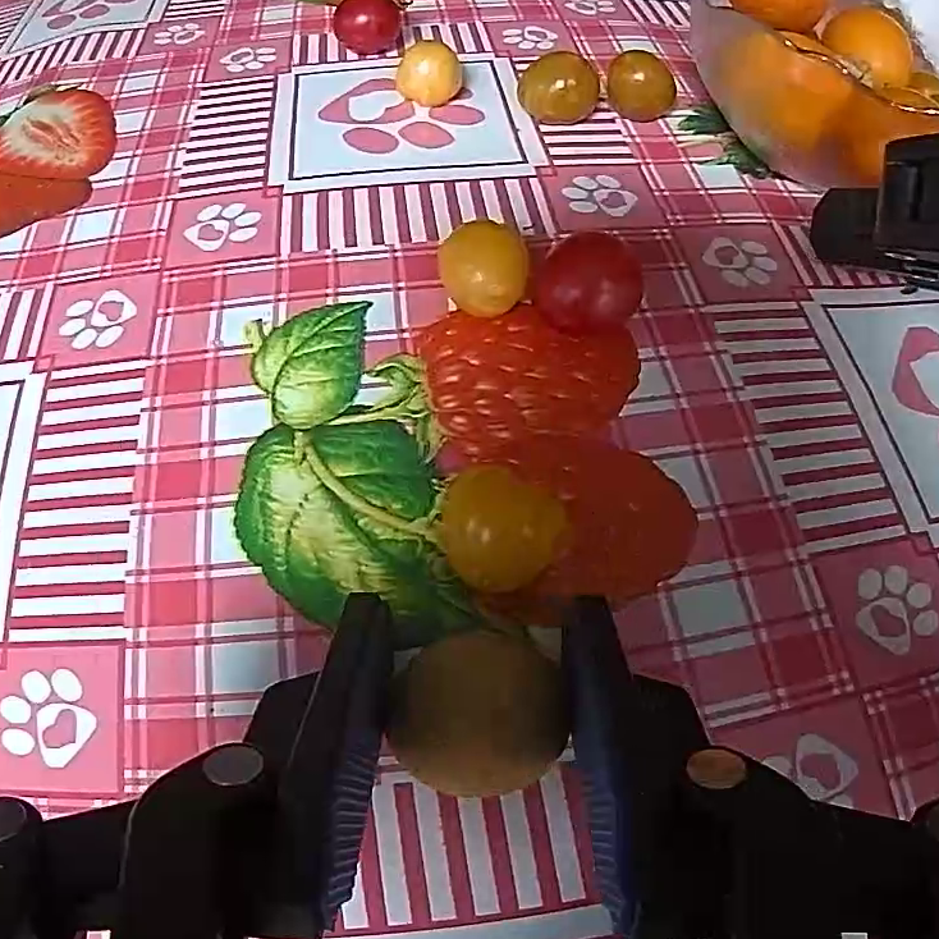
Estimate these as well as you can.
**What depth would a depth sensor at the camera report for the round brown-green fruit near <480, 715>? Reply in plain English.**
The depth is 0.104 m.

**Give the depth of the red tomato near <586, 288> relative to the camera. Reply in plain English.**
I'd estimate 0.159 m.

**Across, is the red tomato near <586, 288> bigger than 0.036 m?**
no

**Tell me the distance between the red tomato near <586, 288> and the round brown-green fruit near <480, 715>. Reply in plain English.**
Approximately 0.090 m.

